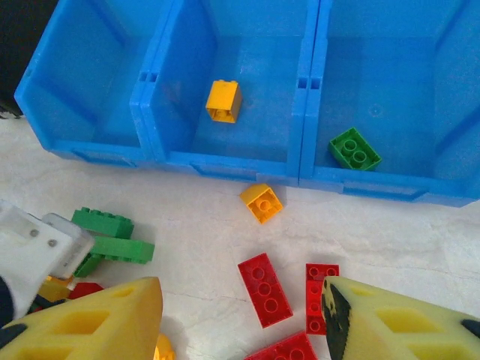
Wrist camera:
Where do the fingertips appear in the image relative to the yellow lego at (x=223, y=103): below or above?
Below.
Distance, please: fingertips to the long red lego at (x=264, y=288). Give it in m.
Roughly 0.211 m.
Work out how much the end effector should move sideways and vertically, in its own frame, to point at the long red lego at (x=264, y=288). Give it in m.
0.025 m to the right, 0.150 m down.
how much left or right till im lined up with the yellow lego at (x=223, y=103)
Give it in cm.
1.8 cm to the left.
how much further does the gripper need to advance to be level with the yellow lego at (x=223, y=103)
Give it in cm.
Roughly 28.8 cm.
